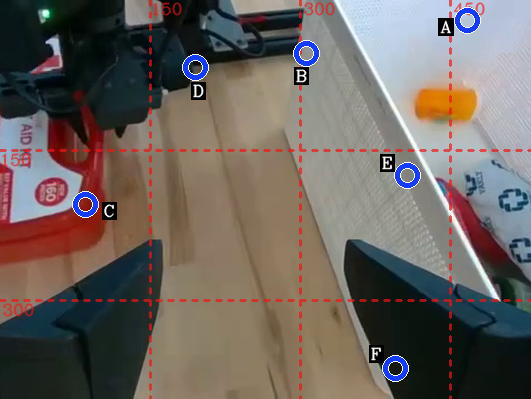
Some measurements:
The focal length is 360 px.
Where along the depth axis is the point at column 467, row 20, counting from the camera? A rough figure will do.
about 42 cm
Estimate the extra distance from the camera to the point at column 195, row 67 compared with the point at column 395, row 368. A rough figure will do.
about 40 cm
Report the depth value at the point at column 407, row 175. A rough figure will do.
about 24 cm
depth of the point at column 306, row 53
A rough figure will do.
about 35 cm
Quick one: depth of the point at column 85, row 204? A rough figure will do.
about 31 cm
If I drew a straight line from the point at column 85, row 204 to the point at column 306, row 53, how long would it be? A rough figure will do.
about 25 cm
